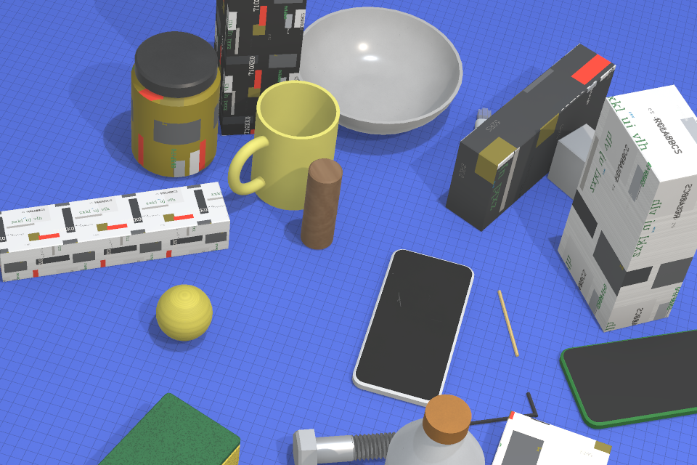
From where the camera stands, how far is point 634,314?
1268mm

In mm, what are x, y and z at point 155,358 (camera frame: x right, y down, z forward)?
(-151, 98, 1210)

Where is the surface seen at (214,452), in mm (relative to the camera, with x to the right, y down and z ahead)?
(-97, 159, 1118)

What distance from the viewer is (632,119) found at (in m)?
1.175

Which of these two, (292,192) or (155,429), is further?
(292,192)

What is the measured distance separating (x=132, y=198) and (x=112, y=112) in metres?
0.143

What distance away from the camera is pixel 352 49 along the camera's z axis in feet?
4.746

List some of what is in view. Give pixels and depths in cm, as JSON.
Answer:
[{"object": "cylinder", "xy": [321, 203], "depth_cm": 125.5}, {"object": "bolt", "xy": [338, 447], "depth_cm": 114.4}]

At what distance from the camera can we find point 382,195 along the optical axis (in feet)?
4.424

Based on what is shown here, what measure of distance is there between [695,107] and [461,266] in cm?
32.5

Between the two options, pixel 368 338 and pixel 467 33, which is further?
pixel 467 33

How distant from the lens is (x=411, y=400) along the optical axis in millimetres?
1203

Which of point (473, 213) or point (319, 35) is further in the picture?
point (319, 35)

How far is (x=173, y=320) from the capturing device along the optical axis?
119.3cm

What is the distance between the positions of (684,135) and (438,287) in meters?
0.240

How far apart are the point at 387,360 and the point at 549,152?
262 millimetres

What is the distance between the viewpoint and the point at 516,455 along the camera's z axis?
1.149 metres

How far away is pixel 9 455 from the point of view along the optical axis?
113.9 centimetres
